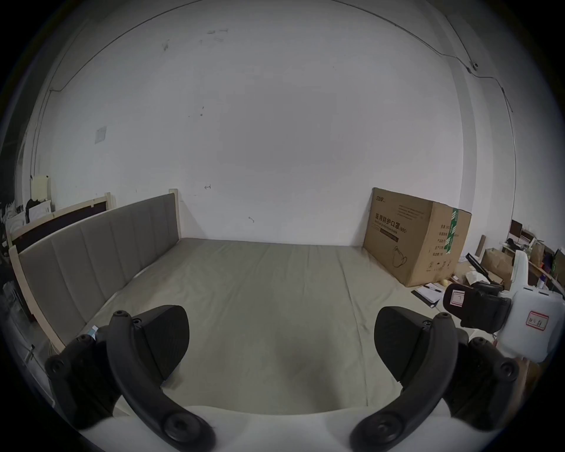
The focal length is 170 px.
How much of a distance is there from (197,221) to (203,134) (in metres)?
0.652

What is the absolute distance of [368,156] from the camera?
1.098 metres

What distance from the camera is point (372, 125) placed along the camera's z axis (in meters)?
1.020

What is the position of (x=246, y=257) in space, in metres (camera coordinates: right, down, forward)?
(-0.215, 0.184, 0.974)

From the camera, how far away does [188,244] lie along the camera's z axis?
3.482ft

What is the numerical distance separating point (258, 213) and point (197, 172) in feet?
1.794

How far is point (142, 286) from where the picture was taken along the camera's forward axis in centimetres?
56.7

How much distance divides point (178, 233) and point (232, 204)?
1.624 ft

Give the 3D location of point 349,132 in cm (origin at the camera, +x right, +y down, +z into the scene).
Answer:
(48.5, -69.3, 103.8)

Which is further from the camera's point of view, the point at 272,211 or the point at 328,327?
the point at 272,211

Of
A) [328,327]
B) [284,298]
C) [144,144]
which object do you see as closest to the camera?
[328,327]

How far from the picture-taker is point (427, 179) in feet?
3.837

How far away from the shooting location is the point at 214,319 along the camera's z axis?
50.4 cm

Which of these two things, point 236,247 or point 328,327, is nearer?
point 328,327

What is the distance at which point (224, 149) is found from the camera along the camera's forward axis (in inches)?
40.73

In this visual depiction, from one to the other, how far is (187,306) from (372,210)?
4.390ft

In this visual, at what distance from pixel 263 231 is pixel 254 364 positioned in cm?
93.3

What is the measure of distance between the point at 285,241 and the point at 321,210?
1.147 ft

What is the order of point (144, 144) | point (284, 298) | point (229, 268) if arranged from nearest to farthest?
point (284, 298) → point (229, 268) → point (144, 144)

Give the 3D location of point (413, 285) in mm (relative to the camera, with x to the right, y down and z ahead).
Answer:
(754, 337, 735)

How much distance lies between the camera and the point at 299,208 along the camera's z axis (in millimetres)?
1191

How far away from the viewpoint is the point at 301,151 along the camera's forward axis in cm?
107.2

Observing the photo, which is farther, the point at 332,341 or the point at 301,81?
the point at 301,81
